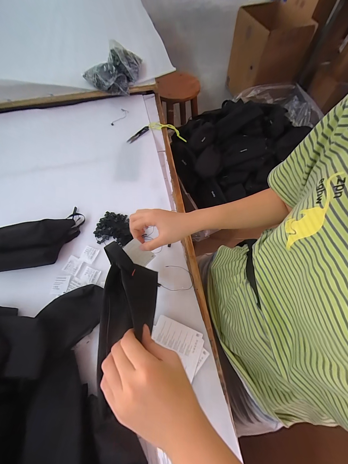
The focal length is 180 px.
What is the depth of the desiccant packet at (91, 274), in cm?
41.7
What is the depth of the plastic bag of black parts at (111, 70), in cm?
66.6
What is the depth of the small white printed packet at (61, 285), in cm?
40.8
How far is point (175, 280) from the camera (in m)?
0.41
